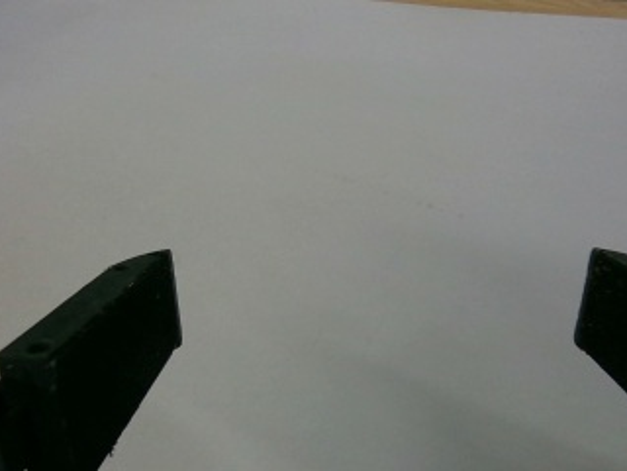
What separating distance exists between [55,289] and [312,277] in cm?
11.5

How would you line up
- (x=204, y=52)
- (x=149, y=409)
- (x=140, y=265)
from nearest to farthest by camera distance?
(x=140, y=265) < (x=149, y=409) < (x=204, y=52)

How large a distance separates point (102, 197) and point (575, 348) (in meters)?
0.232

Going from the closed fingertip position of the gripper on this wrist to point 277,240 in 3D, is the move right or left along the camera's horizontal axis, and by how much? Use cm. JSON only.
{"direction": "left", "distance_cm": 3.2}

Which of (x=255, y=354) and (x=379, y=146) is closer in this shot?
(x=255, y=354)

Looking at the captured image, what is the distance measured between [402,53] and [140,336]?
0.286 m

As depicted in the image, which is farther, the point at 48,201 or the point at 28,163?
the point at 28,163

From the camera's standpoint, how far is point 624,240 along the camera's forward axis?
0.166 meters

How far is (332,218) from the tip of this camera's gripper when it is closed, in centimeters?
8.9

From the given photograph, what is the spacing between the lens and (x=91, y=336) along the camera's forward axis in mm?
67

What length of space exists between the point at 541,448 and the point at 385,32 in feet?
1.014

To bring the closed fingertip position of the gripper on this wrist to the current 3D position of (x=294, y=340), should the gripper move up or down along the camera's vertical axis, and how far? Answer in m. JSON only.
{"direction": "down", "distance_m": 0.032}

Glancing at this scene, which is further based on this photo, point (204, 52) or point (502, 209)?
point (204, 52)

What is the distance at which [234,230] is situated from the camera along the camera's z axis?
0.667ft

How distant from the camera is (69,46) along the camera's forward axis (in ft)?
1.327

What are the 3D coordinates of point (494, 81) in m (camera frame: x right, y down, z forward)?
(0.114, -0.097, 0.262)

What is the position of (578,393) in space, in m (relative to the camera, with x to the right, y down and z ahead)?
(0.084, 0.050, 0.130)

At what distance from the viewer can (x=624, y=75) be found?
0.246 meters

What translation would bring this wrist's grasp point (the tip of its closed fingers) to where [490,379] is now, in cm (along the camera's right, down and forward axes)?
(4.3, 4.1, 2.5)

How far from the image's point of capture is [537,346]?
0.467ft

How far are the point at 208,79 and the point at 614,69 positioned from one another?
272 mm

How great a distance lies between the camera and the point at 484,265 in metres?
0.168

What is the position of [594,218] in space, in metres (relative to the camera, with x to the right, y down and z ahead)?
(0.121, -0.007, 0.175)

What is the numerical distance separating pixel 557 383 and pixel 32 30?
552 mm

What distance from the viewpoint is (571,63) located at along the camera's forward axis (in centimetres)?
26.3

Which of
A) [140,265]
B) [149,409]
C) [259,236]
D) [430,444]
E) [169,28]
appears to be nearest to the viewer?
[140,265]

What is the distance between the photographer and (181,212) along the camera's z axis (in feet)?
0.715
